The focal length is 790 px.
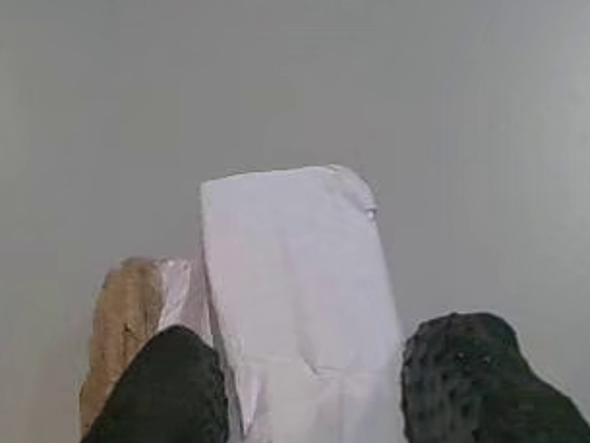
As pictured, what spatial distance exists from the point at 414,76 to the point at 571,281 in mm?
64

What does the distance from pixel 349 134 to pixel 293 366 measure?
7.1 cm

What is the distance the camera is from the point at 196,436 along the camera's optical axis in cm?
7.8

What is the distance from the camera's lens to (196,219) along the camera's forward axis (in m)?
0.156

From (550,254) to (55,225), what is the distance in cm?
10.4

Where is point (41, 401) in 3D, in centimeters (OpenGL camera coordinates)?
(-4.4, -3.2, -13.2)

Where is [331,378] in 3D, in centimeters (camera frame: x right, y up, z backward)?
(0.5, -2.0, -9.9)

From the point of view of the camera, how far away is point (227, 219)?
124 mm

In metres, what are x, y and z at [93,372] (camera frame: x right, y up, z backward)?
(-0.030, -0.023, -0.115)

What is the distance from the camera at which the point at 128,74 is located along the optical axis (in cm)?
20.6

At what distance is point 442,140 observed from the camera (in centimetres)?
15.1

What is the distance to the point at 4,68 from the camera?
0.231 m

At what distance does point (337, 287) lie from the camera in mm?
112

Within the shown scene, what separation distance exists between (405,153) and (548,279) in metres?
0.041

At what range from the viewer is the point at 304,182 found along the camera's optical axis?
0.130m

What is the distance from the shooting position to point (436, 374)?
88 mm
